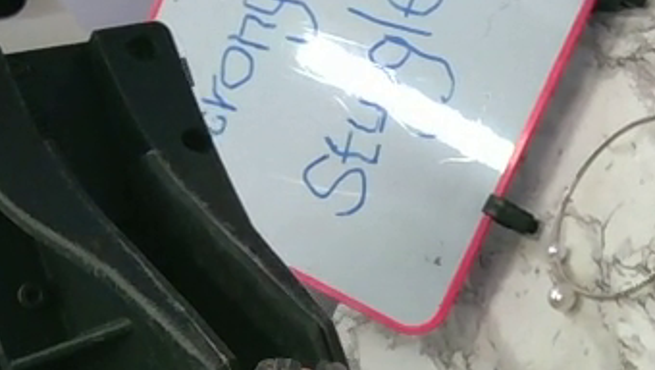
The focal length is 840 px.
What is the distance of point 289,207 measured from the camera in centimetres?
58.2

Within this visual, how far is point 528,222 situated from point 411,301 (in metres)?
0.092

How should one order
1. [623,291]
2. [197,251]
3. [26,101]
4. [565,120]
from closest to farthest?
[197,251] → [26,101] → [623,291] → [565,120]

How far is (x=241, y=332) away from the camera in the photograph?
0.180 m

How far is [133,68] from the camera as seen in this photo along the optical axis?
221mm

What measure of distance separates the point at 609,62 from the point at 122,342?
42.8 cm

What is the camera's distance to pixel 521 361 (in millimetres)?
482

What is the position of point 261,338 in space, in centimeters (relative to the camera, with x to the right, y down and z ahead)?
(-1.4, 3.3, 17.6)

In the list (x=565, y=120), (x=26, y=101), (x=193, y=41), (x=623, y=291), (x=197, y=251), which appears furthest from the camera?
(x=193, y=41)

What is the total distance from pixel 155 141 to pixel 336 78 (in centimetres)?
38.1

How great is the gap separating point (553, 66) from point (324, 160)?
162mm

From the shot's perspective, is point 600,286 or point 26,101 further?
point 600,286

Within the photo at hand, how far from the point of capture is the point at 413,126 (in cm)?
55.7

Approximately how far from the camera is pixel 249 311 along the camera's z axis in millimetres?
178

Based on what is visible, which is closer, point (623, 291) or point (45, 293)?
point (45, 293)

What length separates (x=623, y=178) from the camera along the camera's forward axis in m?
0.469

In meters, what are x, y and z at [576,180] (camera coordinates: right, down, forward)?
(0.151, -0.002, 0.507)

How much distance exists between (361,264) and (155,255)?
360 millimetres

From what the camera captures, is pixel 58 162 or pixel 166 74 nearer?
pixel 58 162

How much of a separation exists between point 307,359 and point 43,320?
7.1 centimetres

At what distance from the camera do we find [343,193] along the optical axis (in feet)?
1.867

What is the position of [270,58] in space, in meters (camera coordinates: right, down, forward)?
(-0.040, -0.087, 0.600)

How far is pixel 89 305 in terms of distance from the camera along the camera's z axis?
185mm
